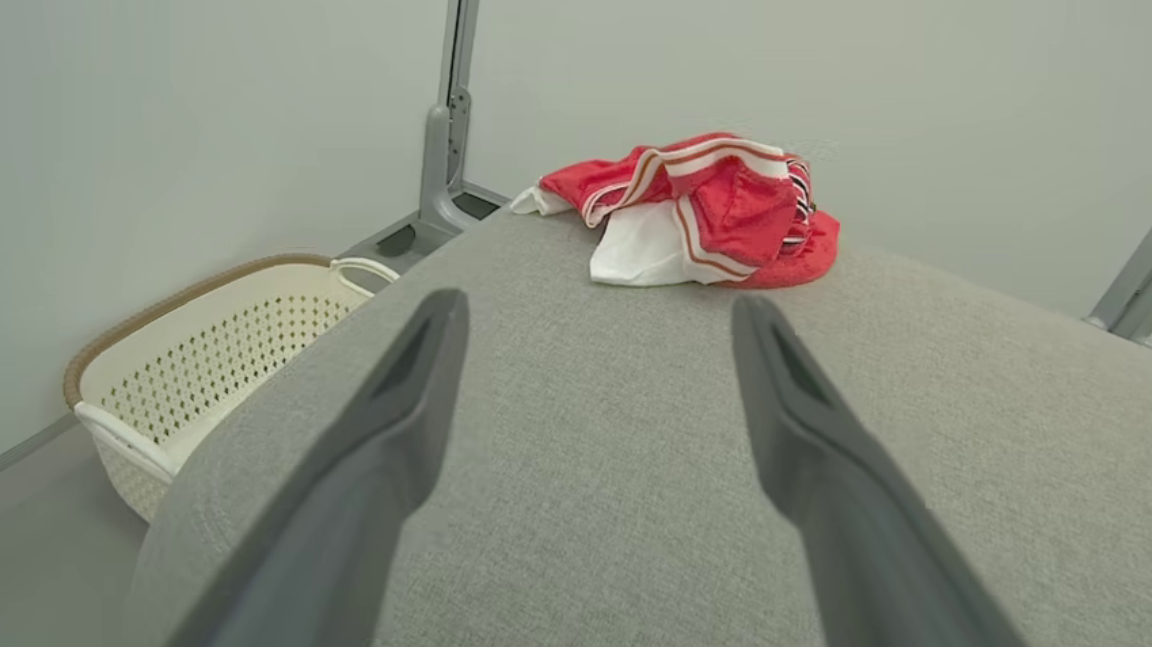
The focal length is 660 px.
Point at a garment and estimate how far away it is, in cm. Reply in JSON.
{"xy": [702, 198], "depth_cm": 40.3}
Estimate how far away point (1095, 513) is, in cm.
33.0
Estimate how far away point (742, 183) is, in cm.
39.9
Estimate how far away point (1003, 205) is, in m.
0.845
